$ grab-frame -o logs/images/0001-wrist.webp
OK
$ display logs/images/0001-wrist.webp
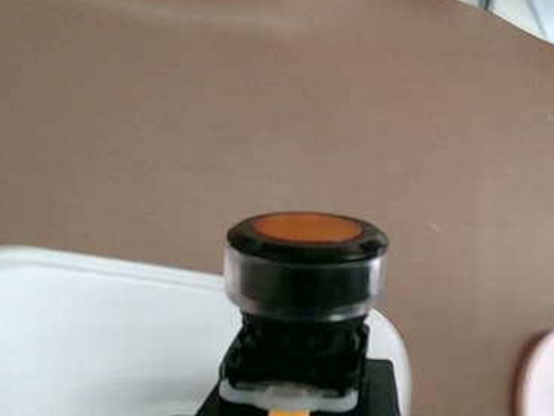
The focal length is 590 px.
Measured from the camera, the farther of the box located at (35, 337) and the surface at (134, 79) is the surface at (134, 79).
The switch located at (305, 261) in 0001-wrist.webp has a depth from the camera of 115mm.
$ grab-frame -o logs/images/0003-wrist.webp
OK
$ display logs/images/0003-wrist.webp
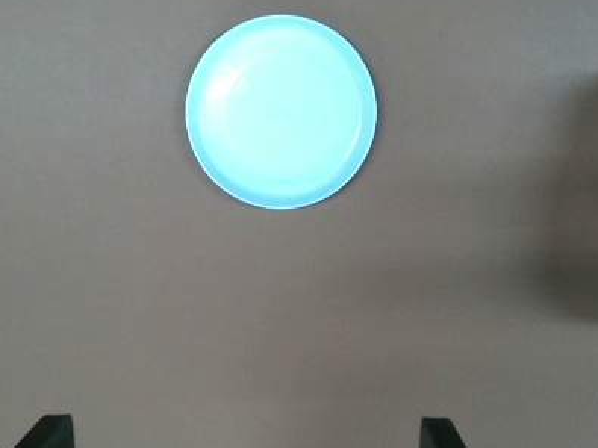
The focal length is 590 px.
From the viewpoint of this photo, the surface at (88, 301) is 618mm away.
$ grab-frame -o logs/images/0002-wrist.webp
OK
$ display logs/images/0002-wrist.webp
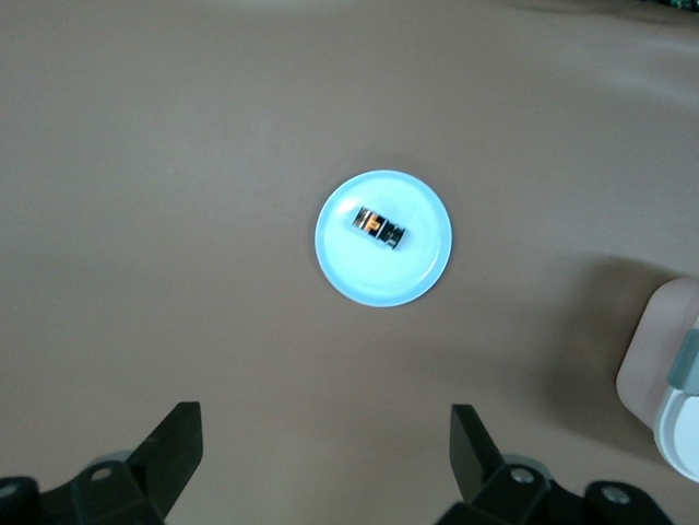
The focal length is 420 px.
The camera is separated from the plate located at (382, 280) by 594mm.
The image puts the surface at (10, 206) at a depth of 629mm.
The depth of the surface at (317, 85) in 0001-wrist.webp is 591mm.
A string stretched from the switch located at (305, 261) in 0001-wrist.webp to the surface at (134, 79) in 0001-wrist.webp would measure 416mm.
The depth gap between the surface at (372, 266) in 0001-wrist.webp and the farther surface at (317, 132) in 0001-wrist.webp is 468mm.
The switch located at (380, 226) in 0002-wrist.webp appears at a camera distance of 559mm.
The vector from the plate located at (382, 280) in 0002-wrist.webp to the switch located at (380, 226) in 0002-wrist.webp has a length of 80mm.
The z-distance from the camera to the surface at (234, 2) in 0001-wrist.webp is 548mm.
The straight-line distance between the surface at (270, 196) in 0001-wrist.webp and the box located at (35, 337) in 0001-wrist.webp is 285mm.
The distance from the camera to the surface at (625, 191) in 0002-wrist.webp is 567mm.
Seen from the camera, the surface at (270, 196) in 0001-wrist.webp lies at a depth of 557mm.
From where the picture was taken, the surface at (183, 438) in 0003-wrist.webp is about 645mm away.
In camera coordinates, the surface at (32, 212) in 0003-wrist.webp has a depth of 601mm.
